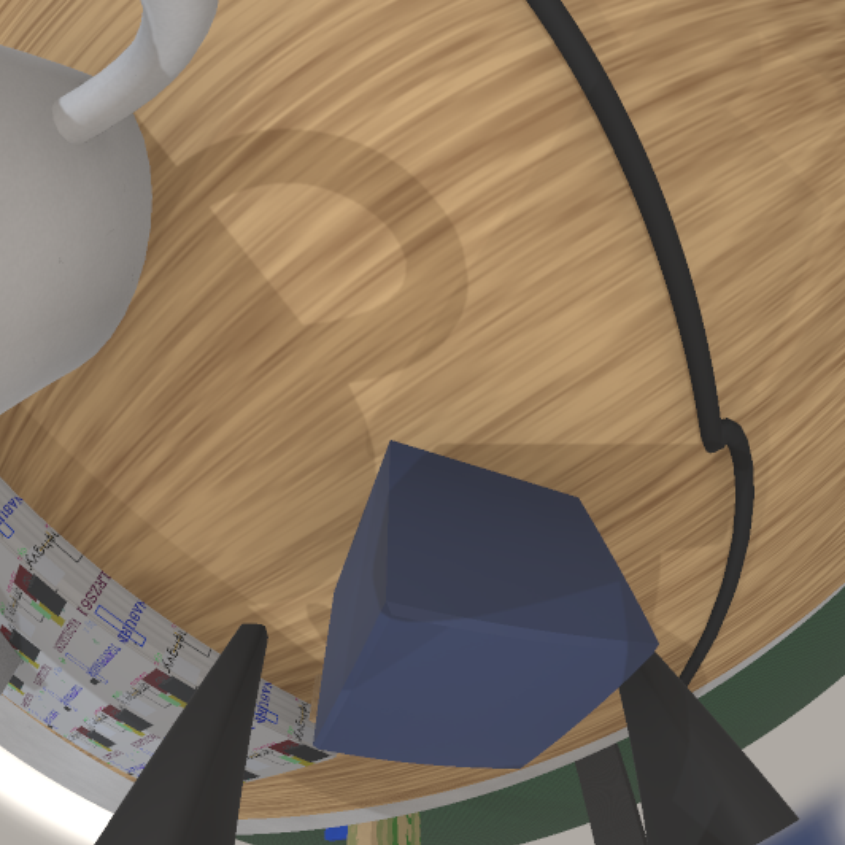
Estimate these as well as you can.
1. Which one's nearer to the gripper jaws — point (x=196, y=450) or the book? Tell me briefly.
The closer one is point (x=196, y=450).
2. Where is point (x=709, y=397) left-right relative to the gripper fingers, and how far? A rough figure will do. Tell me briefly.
About 63mm right, I think.
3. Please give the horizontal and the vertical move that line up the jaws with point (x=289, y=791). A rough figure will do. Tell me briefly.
Go 77mm left and 193mm down.
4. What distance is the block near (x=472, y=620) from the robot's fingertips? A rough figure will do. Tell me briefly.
It's 46mm.
